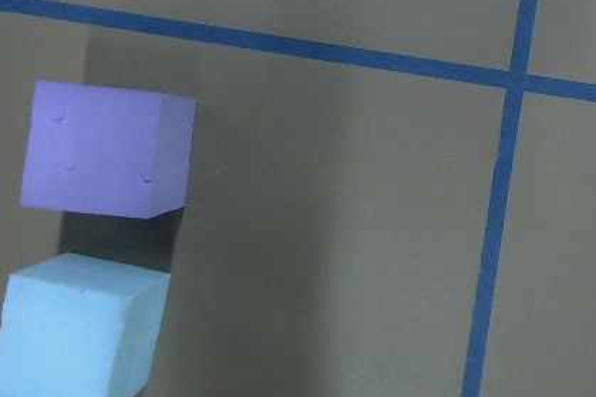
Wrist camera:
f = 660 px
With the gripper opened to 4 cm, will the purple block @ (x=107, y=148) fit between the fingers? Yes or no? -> no
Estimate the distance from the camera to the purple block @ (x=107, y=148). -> approximately 31.3 cm
